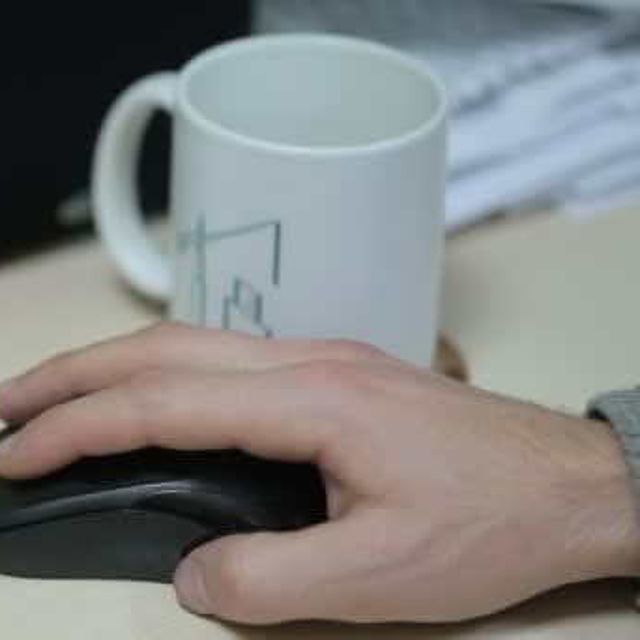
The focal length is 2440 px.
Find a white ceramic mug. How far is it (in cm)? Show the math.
Pixel: (287, 191)
Edge pixels: (100, 143), (440, 232)
Size in the image = √((440 − 100)² + (232 − 143)²) = 351 px
Physical size ≈ 10.6 cm
Depth = focal length × physical size ÷ size in the image = 2440 × 10.6 ÷ 351 = 73.7 cm
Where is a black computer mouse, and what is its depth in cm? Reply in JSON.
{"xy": [126, 511], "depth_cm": 67.8}
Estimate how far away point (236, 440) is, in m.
0.673
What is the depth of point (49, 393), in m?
0.720
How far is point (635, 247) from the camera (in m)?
0.858
